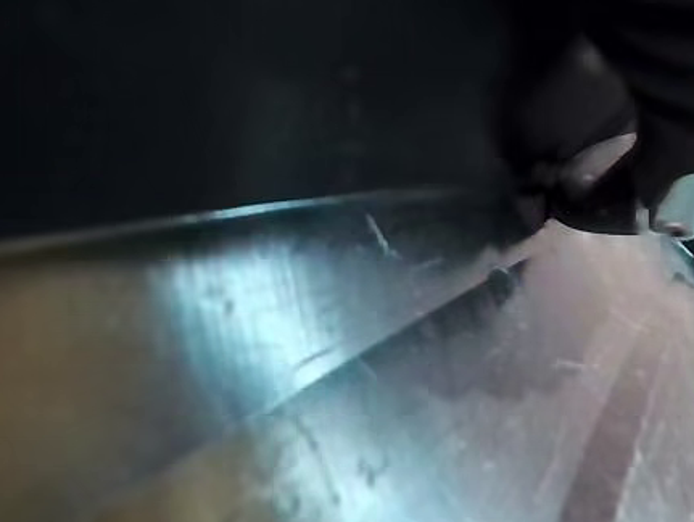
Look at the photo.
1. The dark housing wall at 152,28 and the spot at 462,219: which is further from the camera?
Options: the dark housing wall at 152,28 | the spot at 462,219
the spot at 462,219
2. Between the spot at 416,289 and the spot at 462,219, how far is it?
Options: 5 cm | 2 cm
2 cm
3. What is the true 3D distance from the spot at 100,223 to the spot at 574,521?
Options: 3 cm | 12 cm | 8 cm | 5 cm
8 cm
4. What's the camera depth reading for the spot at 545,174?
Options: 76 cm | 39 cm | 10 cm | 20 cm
10 cm
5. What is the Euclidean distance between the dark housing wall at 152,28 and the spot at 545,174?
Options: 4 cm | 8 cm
8 cm
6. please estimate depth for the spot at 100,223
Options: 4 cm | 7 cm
7 cm
